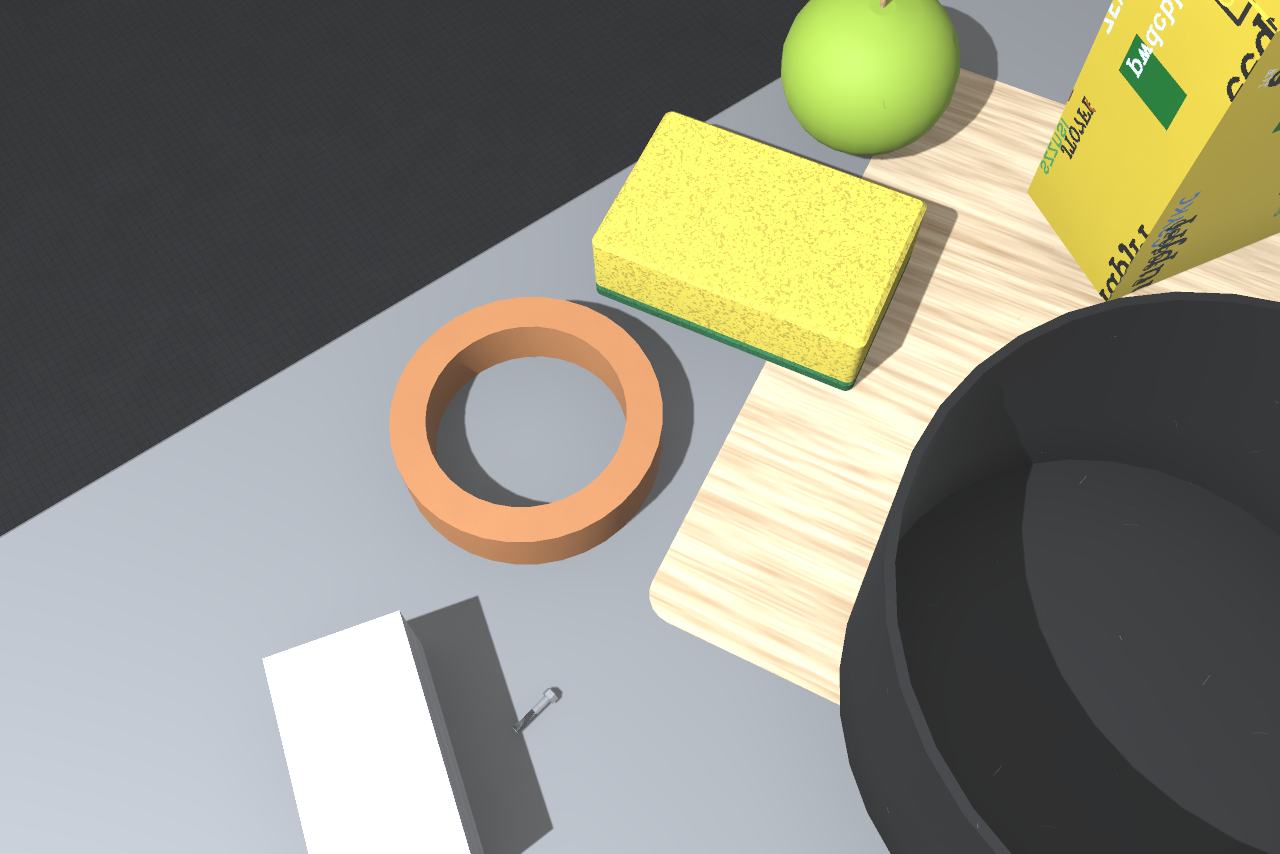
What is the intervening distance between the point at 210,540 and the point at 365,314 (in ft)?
3.520

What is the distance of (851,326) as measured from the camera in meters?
0.452

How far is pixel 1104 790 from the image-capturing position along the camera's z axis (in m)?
0.410

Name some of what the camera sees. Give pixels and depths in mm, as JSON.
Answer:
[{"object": "bolt", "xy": [536, 709], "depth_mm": 426}]

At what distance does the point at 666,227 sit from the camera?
472 mm

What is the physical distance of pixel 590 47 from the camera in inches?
66.34

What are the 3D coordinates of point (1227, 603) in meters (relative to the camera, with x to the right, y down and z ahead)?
(0.213, 0.064, 0.437)

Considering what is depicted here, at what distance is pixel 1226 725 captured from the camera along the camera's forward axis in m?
0.418

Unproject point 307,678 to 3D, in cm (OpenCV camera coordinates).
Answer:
(-10.8, 8.2, 39.2)

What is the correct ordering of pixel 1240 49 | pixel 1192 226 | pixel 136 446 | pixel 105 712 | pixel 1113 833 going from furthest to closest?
pixel 136 446
pixel 1192 226
pixel 105 712
pixel 1113 833
pixel 1240 49

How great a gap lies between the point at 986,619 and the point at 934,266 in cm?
15.5

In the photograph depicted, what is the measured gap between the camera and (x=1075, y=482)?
459mm

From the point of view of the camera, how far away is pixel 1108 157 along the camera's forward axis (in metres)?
0.458

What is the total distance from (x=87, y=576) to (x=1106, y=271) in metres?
0.416

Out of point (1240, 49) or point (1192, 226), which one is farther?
point (1192, 226)

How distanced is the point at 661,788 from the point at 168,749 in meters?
0.175

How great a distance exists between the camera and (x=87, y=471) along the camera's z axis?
1.414 meters

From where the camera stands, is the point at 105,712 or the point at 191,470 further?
the point at 191,470
